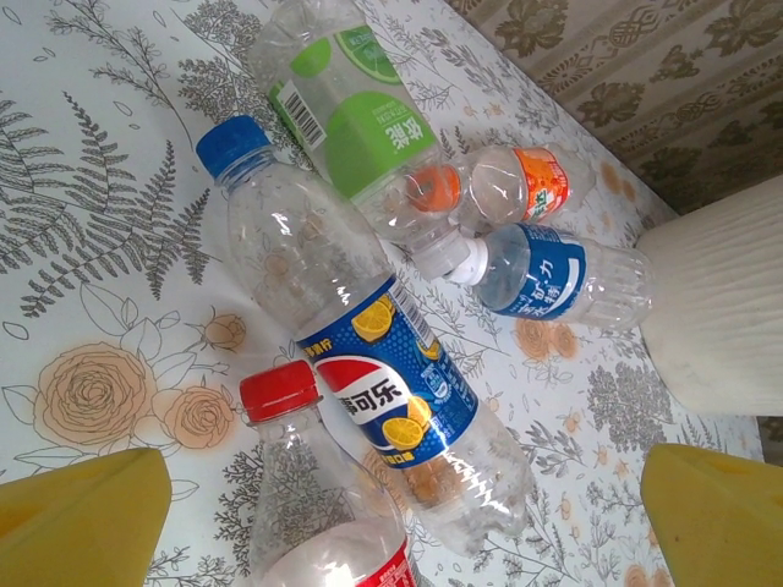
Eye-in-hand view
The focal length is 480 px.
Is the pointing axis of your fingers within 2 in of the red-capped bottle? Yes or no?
no
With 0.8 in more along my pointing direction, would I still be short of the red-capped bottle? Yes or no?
yes
